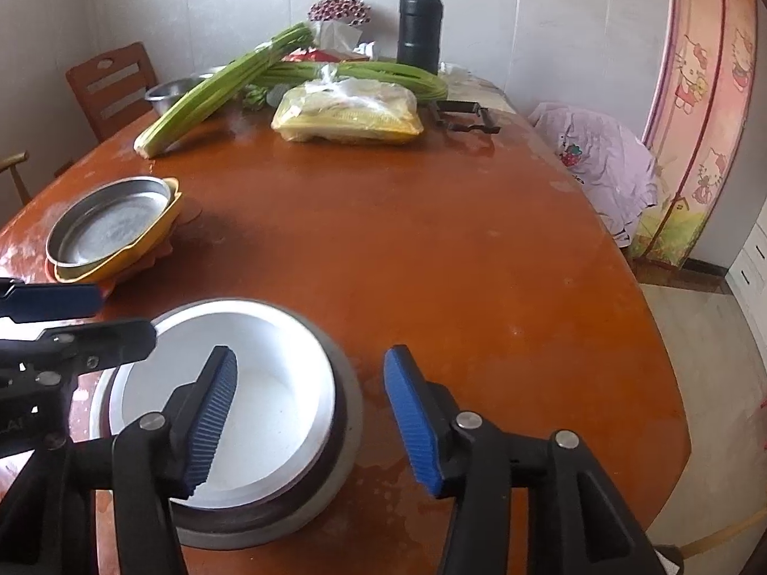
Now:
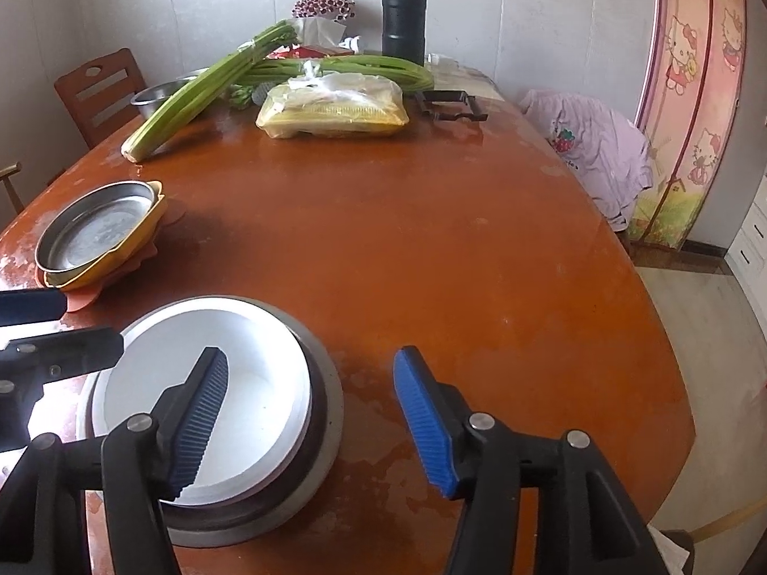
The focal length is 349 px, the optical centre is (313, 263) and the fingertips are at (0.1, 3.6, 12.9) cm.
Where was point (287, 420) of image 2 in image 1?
[311, 426]
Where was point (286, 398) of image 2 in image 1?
[310, 404]
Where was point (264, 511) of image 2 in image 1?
[284, 514]
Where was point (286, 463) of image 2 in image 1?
[309, 468]
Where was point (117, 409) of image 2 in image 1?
[134, 407]
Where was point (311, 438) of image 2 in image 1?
[332, 443]
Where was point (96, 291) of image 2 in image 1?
[109, 288]
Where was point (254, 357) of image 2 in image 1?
[272, 360]
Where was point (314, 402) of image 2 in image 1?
[337, 409]
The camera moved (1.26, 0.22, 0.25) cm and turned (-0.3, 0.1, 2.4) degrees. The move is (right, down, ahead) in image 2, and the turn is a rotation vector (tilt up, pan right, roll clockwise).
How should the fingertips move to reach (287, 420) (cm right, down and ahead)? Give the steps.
In image 1: (311, 426)
Lens distortion: too large to triangulate
Depth by eye ≈ 13.1 cm
Right of the camera ≈ -1.1 cm
Down from the camera ≈ 6.4 cm
Offset = (right, down, depth) - fingertips = (-1.1, 6.4, 13.1) - (0.1, 3.6, 12.9) = (-1.2, 2.8, 0.2) cm
If I closed now, would that point be between the fingertips? no
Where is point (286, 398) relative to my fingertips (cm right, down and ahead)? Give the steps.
In image 1: (310, 404)
Lens distortion: small
Corrected for the turn = (310, 404) rotated by (0.3, -0.1, -2.4) degrees = (315, 402)
Shift in x = 315 - 286 = 29 px
Pixels from centre = 315 - 313 = 2 px
Depth = (focal length · move right - pixels from centre · move ahead) / shift = (349 · 1.26 - 2 · 0.25) / 29 = (439.74 - 0.5) / 29 = 439.24 / 29 = 15.1 cm
Right of the camera ≈ -1.2 cm
Down from the camera ≈ 6.2 cm
Offset = (right, down, depth) - fingertips = (-1.2, 6.2, 15.1) - (0.1, 3.6, 12.9) = (-1.3, 2.6, 2.2) cm
If I closed now, would that point be between the fingertips? no
